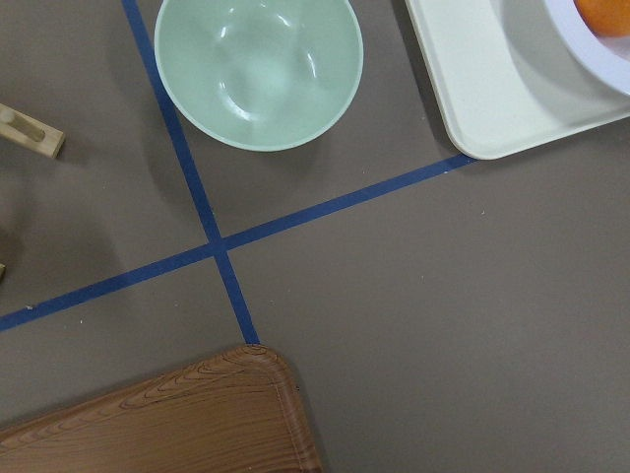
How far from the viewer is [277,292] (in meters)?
0.35

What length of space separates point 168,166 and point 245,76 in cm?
8.9

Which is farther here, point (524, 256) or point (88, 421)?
point (524, 256)

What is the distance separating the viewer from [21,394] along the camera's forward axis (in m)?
0.32

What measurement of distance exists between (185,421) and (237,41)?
280 millimetres

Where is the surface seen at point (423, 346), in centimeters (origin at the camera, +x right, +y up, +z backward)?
(8.7, -8.6, -36.6)

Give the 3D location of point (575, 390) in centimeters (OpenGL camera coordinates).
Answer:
(21.9, -12.8, -38.2)

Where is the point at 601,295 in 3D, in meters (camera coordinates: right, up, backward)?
(0.245, -0.048, -0.388)

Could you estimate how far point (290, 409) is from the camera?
1.111 feet

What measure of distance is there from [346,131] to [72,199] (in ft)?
0.69

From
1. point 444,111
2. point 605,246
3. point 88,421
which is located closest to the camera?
point 88,421

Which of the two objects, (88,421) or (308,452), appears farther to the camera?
(308,452)

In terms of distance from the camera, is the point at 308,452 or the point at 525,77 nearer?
the point at 308,452

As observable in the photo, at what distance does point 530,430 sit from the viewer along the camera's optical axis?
0.38m

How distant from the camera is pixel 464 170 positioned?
0.38 meters

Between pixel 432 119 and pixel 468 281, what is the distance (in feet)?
0.44

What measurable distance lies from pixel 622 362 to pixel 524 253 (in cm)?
12.9

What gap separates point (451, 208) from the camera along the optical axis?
0.37 meters

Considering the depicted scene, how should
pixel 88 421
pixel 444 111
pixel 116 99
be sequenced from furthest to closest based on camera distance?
pixel 444 111
pixel 116 99
pixel 88 421

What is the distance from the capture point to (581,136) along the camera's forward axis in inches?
15.39

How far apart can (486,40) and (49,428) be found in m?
0.44

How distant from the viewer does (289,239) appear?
0.35 metres

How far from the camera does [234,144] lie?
293 millimetres
